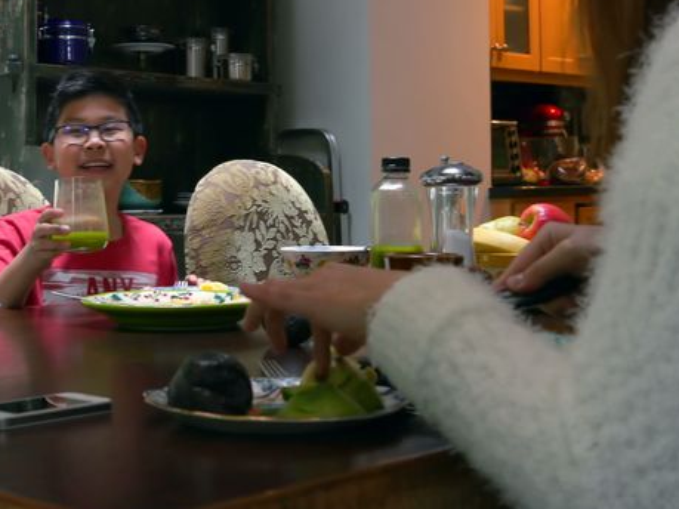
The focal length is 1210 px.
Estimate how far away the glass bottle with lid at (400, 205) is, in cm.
168.8
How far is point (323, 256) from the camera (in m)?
1.788
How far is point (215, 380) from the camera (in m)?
0.964
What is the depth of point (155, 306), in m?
1.662
